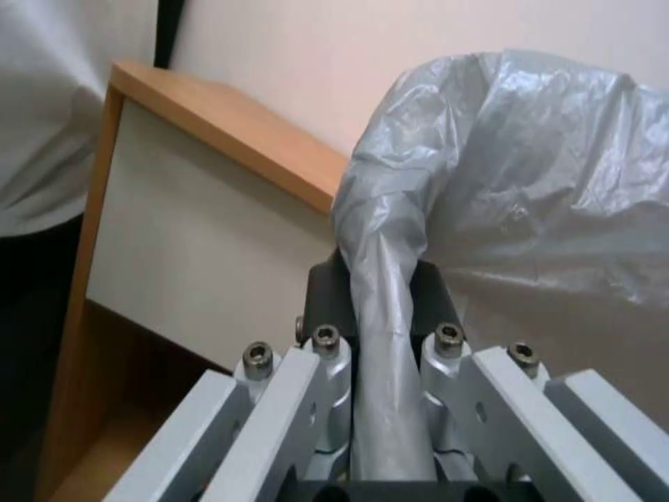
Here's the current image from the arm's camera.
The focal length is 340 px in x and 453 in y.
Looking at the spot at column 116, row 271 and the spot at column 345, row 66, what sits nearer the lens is the spot at column 116, row 271.
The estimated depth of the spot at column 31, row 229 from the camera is 315 millimetres.
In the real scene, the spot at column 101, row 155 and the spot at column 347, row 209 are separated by 260 millimetres, point to point.
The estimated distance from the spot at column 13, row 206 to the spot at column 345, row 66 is 464 millimetres.
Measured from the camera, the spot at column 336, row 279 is 123 millimetres away.
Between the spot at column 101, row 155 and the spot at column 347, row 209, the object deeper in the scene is the spot at column 101, row 155.
